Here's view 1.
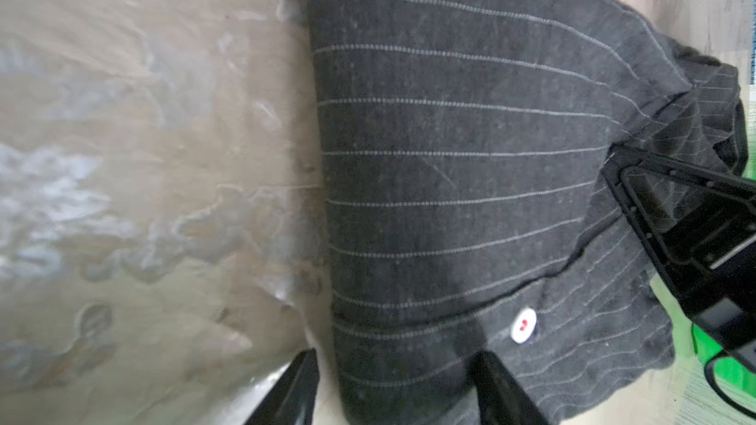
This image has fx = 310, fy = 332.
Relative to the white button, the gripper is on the left.
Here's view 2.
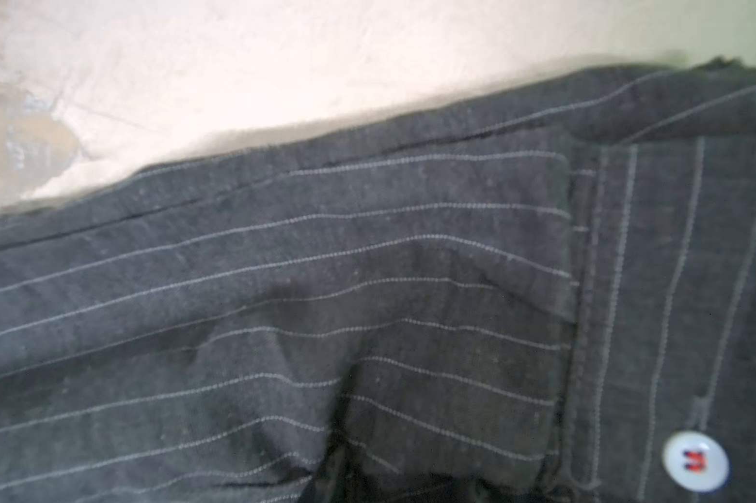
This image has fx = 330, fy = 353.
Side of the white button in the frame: right.
